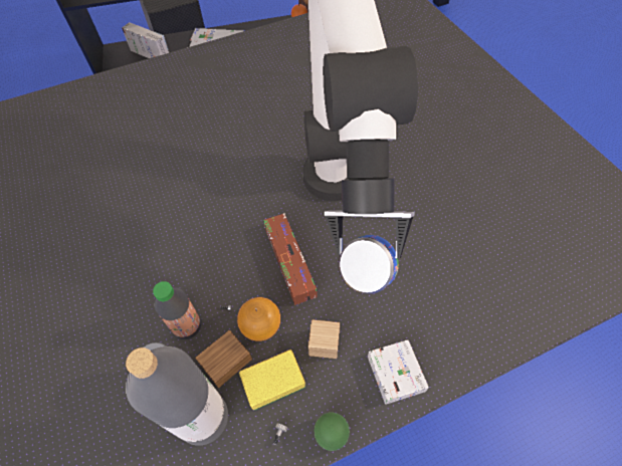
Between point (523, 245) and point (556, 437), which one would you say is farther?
point (556, 437)

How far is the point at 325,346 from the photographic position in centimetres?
77.2

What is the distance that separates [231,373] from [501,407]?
111.3 centimetres

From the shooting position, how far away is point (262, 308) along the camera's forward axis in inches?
31.15

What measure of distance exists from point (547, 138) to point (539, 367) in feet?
2.877

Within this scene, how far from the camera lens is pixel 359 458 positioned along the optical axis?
4.682ft

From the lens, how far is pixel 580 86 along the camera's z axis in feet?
7.791

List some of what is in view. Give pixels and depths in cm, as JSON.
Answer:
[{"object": "ball", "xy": [332, 431], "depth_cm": 69.1}, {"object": "block", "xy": [224, 359], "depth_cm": 77.9}, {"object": "box", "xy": [397, 372], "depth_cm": 76.6}, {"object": "sponge", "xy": [271, 380], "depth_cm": 75.8}]

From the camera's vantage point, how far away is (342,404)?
767 millimetres

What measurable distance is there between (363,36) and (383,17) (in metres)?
0.900

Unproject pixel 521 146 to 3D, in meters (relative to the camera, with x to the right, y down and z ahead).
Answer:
(0.508, -0.210, 1.087)

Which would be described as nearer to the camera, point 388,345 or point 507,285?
point 388,345

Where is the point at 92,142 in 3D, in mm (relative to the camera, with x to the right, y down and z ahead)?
(-553, -230, 1131)

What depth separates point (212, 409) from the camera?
65.8cm

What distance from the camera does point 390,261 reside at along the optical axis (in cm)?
64.0

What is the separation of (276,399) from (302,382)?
0.056m

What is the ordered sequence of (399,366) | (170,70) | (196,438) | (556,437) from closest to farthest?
1. (196,438)
2. (399,366)
3. (170,70)
4. (556,437)

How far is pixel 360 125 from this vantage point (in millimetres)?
607
